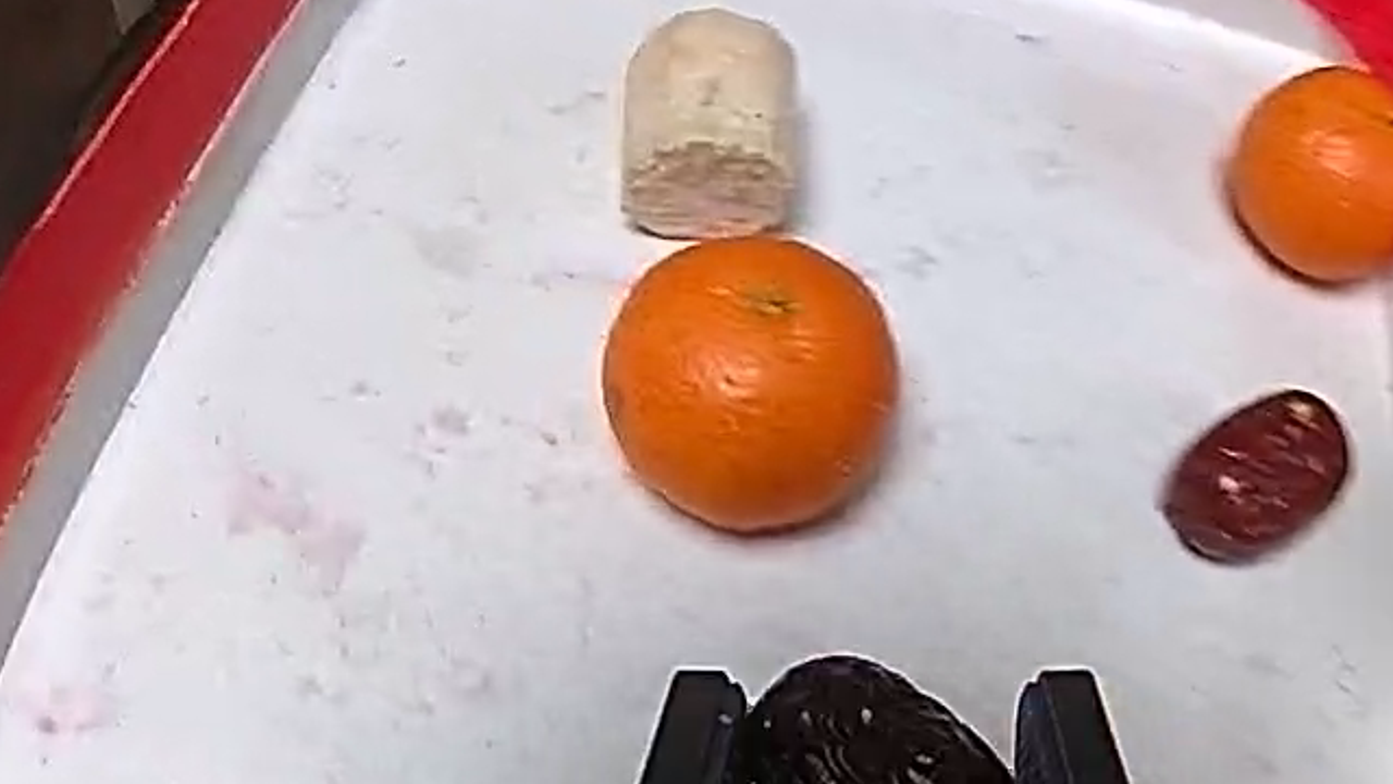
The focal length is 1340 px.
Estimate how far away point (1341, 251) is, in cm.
21.5
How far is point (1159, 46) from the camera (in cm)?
25.9
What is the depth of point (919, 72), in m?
0.238
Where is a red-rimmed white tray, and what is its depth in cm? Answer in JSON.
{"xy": [262, 584], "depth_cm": 15.8}
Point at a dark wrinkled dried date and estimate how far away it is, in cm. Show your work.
Position in the image: (1265, 464)
Endpoints: (1219, 423), (1298, 533)
Span in pixels = sqrt((1298 - 1219)**2 + (533 - 423)**2) = 135 px
Real span ~ 1.9 cm
Depth = focal length * real span / span in pixels = 1340 * 1.9 / 135 = 18.9 cm
